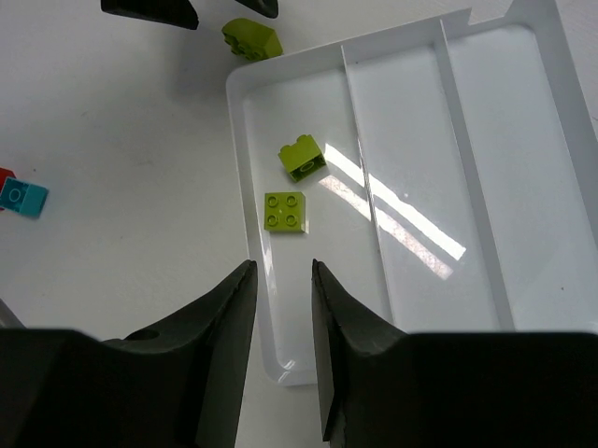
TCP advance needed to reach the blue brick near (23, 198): 7 in
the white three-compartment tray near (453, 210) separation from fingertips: 8 in
